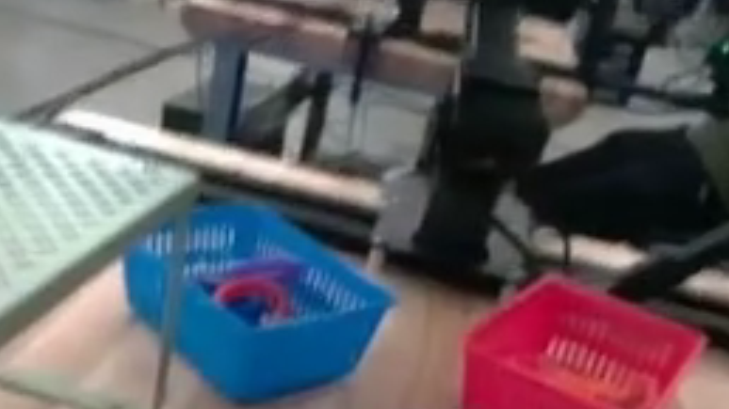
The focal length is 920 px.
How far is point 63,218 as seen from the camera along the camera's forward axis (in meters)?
0.367

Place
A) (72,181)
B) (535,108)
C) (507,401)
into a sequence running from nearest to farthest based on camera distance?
(72,181) < (507,401) < (535,108)

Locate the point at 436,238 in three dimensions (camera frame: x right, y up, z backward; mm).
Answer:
(58, -29, -755)

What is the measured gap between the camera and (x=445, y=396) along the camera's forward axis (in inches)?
22.20

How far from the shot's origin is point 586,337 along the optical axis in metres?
0.633

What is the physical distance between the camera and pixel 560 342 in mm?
639

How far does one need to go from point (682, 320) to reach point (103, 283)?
450 millimetres

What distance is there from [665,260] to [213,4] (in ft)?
4.497

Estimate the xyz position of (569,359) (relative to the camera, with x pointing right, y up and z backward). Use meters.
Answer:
(0.142, -0.109, -0.633)

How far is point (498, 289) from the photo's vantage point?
28.60 inches

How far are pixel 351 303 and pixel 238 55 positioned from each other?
145.0 cm

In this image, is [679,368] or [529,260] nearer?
[679,368]

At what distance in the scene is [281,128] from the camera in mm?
2203

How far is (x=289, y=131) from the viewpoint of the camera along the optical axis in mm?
2232

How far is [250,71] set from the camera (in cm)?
216.0

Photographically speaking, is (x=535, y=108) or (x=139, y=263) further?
(x=535, y=108)

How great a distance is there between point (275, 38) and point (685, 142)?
31.54 inches

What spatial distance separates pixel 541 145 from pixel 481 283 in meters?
0.117

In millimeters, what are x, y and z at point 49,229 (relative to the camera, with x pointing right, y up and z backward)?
(-122, -10, -353)

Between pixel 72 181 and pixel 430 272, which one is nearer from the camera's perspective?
pixel 72 181

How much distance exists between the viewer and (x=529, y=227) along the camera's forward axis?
831 mm

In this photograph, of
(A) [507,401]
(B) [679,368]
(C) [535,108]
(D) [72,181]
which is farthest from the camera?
(C) [535,108]

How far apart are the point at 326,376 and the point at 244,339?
0.076m
